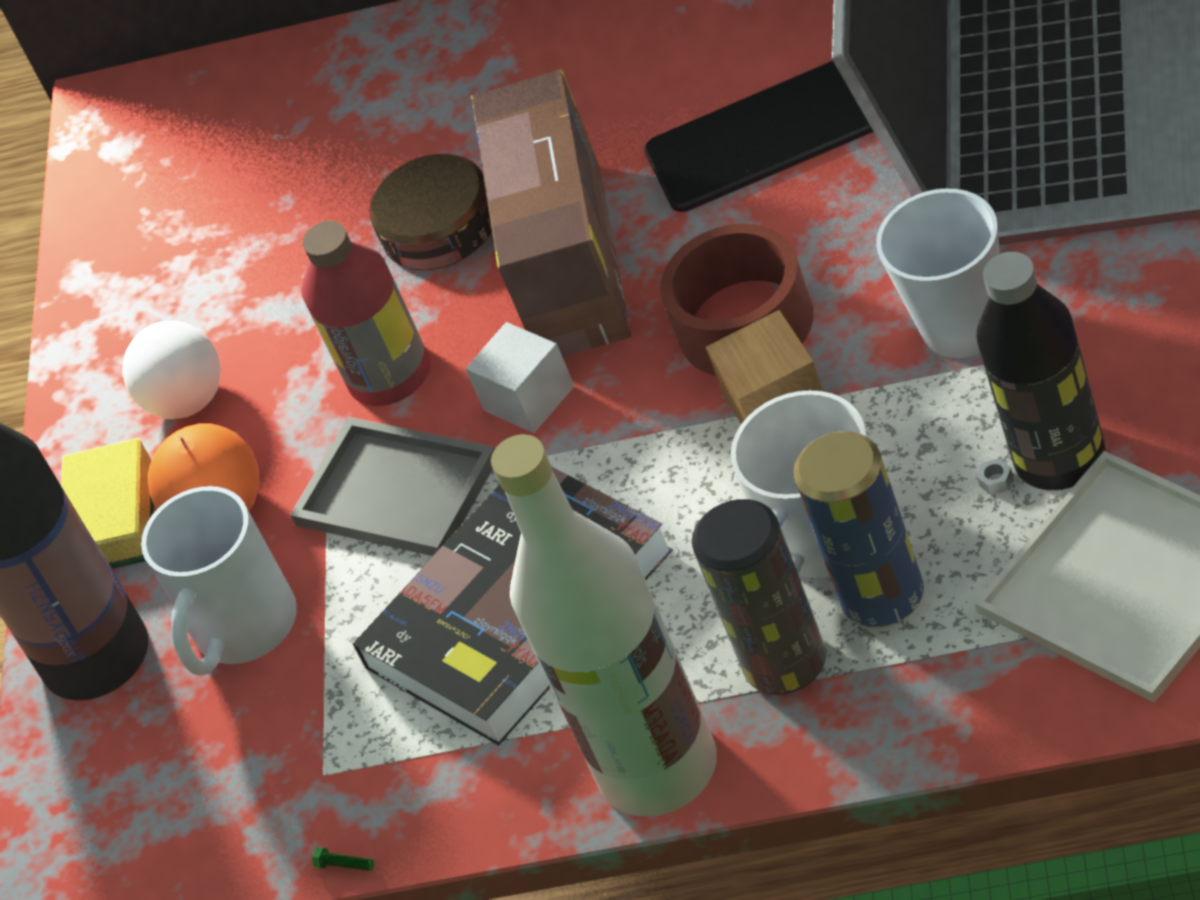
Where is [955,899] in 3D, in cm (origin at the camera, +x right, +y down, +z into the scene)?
(15.7, 19.9, 165.3)

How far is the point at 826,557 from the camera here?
2.25 meters

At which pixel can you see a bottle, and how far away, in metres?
(1037, 377), 2.237 metres

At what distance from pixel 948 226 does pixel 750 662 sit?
13.26 inches

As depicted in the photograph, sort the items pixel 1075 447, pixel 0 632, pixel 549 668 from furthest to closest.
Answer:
pixel 0 632 → pixel 1075 447 → pixel 549 668

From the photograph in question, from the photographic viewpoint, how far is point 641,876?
3.06 m

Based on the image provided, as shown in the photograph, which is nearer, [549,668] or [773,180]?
[549,668]

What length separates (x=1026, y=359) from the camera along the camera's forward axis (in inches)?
87.65

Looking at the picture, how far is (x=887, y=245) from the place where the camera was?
2379 millimetres

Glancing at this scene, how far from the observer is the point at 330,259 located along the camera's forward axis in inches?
95.75

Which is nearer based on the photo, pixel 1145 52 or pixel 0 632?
pixel 1145 52

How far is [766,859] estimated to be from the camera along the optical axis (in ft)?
9.96

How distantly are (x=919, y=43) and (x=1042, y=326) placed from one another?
34.6cm

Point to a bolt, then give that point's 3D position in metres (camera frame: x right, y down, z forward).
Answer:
[340,860], at (-0.158, 0.250, 2.274)

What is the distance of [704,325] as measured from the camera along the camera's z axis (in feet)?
7.94

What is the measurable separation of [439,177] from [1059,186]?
1.430ft

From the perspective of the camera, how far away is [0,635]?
3.42 metres

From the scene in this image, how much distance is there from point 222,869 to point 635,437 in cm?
39.4

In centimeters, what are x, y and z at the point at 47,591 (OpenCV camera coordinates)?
(-34.7, 8.9, 234.1)
